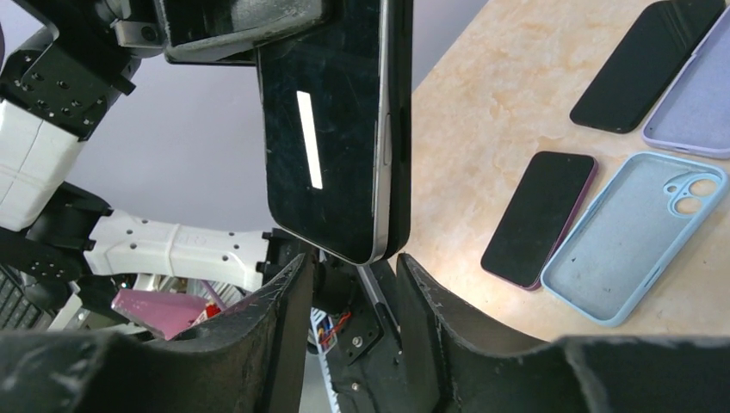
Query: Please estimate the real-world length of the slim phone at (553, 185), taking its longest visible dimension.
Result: About 14.6 centimetres
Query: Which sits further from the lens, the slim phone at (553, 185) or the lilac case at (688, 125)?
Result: The slim phone
